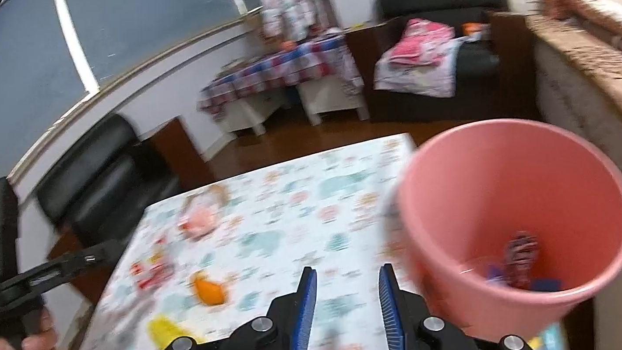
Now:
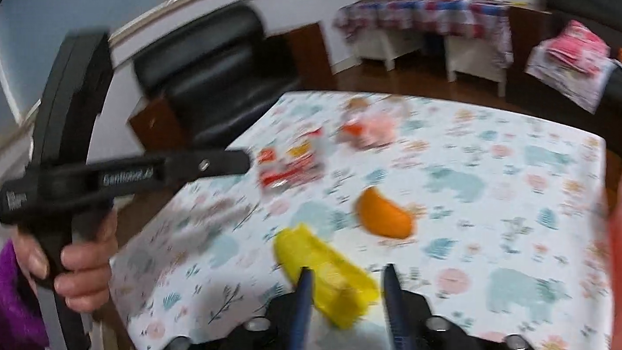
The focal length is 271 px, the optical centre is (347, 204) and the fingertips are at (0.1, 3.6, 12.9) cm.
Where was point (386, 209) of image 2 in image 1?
[205, 285]
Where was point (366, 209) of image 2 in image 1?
[198, 289]
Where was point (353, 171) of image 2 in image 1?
[193, 260]
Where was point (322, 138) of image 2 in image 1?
[164, 243]
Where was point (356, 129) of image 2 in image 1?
[186, 226]
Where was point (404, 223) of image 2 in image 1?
[217, 292]
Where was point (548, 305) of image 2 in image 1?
[339, 319]
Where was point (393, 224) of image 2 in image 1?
[212, 296]
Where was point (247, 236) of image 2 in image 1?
[139, 333]
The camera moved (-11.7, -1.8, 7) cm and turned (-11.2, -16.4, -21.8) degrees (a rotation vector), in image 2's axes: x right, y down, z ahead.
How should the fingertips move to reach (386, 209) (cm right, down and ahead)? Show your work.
In image 1: (205, 285)
Lens distortion: too large to triangulate
Depth by eye ~ 21.5 cm
Right of the camera = (x - centre x) * depth / focal length = (386 - 347) * 21.5 / 271 = 3.1 cm
Down from the camera = (y - centre y) * depth / focal length = (209 - 204) * 21.5 / 271 = 0.4 cm
From the fingertips = (right, down, depth) - fingertips = (3.1, 0.4, 21.5) - (0.1, 3.6, 12.9) = (3.0, -3.2, 8.6) cm
Between the fingers? no
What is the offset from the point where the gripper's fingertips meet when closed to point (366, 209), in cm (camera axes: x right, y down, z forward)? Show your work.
In image 1: (198, 289)
Lens distortion: too large to triangulate
Depth by eye ~ 23.0 cm
Right of the camera = (x - centre x) * depth / focal length = (366 - 347) * 23.0 / 271 = 1.6 cm
Down from the camera = (y - centre y) * depth / focal length = (209 - 204) * 23.0 / 271 = 0.4 cm
From the fingertips = (right, down, depth) - fingertips = (1.6, 0.4, 23.0) - (0.1, 3.6, 12.9) = (1.5, -3.2, 10.1) cm
Between the fingers? no
